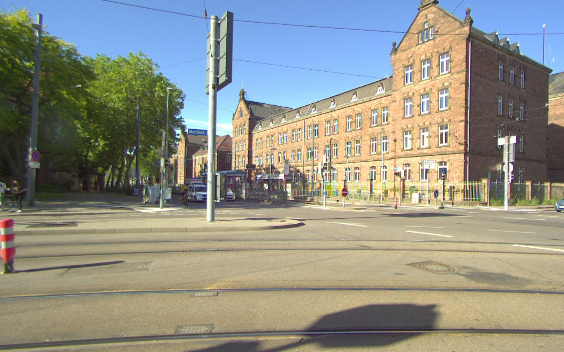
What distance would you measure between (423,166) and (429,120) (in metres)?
5.04

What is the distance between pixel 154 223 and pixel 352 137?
4302 centimetres

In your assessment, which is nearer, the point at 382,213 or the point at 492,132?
the point at 382,213

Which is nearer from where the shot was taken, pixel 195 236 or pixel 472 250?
pixel 472 250

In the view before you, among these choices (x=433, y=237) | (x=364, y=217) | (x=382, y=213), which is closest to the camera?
(x=433, y=237)

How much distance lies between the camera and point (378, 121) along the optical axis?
4551 centimetres

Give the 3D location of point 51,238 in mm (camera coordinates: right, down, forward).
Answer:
(-5530, 1433, 7937)

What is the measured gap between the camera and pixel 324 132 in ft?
182

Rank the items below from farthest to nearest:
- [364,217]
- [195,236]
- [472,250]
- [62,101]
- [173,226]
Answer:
[62,101] > [364,217] > [173,226] > [195,236] > [472,250]

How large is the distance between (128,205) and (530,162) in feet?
155

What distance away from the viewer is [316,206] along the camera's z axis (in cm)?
2099

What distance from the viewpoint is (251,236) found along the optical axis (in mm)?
8733

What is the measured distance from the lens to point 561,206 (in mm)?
27044

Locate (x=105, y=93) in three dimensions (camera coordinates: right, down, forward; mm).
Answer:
(-19302, -8655, 36459)

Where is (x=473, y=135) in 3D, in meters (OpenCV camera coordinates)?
(20.47, -4.17, 35.57)

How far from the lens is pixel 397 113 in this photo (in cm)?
4167

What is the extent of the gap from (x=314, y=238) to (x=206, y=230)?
3158 millimetres

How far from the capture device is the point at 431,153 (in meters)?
37.3

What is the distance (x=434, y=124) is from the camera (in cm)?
3702

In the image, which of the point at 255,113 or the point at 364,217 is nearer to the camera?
the point at 364,217

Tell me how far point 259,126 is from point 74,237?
223ft

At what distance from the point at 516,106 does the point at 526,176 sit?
28.5 ft

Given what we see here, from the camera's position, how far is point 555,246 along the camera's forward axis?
324 inches
